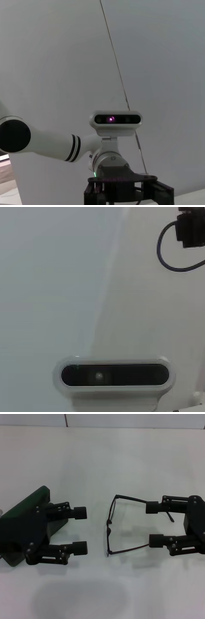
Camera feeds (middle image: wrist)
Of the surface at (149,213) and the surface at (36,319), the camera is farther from the surface at (149,213).
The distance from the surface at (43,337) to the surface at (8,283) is 9.6 cm.
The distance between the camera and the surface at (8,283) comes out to 88.0 cm.
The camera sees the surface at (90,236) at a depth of 89.1 cm.
